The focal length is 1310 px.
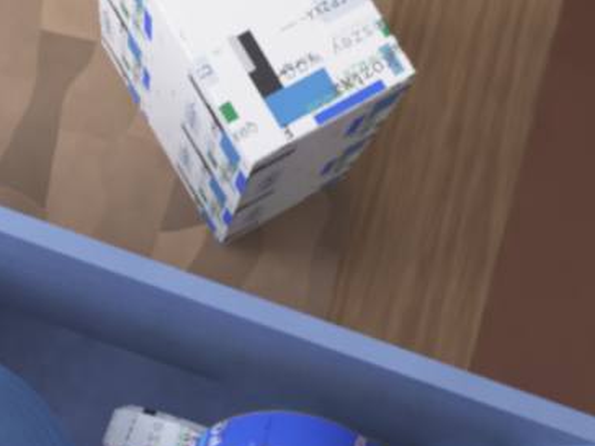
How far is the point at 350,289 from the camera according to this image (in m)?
0.548

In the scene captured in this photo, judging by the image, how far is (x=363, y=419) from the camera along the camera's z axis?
0.469 m

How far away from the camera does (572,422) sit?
32.4 centimetres

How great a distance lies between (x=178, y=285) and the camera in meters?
0.319

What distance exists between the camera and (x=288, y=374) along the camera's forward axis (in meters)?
0.412

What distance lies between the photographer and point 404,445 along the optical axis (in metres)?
0.517
